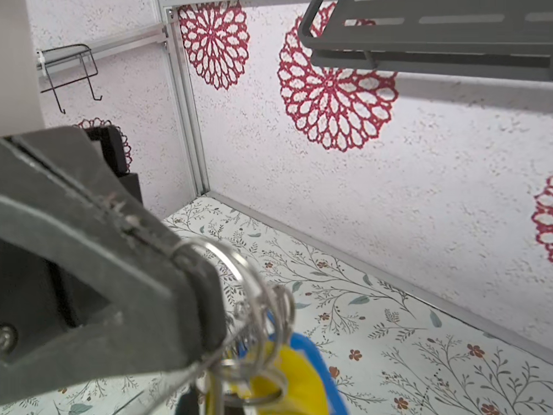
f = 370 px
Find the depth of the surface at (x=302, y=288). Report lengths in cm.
62.6 centimeters
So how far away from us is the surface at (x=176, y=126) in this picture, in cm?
85.8 centimeters
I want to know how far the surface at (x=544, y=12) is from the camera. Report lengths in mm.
356 millimeters
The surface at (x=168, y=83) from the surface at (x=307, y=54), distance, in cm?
36.0 centimeters
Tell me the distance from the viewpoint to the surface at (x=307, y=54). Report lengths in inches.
23.5 inches
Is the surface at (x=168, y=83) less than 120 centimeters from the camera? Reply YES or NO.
YES
